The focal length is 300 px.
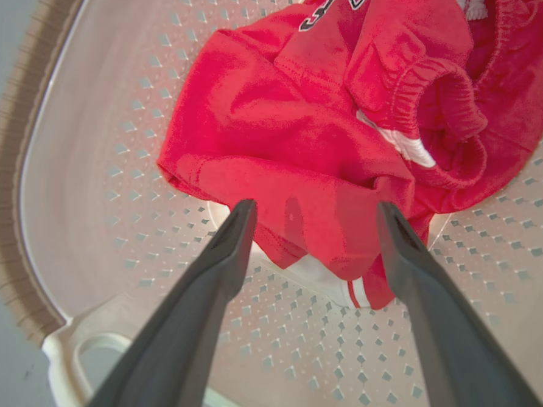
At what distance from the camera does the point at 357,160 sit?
153mm

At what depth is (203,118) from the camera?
0.567 feet

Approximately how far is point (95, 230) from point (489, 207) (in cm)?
23.2

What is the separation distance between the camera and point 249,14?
187 mm

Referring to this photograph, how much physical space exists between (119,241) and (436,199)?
0.611 ft

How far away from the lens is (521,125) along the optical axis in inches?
6.38

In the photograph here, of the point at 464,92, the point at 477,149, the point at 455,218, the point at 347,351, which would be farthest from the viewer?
the point at 455,218

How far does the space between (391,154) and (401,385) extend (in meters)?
0.128

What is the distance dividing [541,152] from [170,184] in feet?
0.755

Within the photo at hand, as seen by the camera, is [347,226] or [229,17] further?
[229,17]

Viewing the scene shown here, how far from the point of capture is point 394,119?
14.2 centimetres

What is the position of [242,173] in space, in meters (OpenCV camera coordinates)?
(-0.015, -0.016, 0.159)

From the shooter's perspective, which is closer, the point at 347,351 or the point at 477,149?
the point at 477,149

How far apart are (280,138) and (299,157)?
0.047 ft

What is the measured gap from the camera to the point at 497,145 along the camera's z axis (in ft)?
0.545

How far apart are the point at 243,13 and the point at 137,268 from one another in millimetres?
161

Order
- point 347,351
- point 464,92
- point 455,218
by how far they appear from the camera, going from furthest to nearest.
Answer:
point 455,218 → point 347,351 → point 464,92

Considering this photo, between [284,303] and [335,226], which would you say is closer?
[335,226]

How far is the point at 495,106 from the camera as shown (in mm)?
166

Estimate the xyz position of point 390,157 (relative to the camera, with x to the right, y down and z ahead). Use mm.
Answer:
(62, -24, 148)

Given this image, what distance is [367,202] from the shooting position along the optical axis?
0.144 m

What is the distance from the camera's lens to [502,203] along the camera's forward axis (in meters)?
0.175

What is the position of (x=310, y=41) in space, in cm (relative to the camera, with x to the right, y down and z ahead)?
(2.1, -8.8, 15.7)
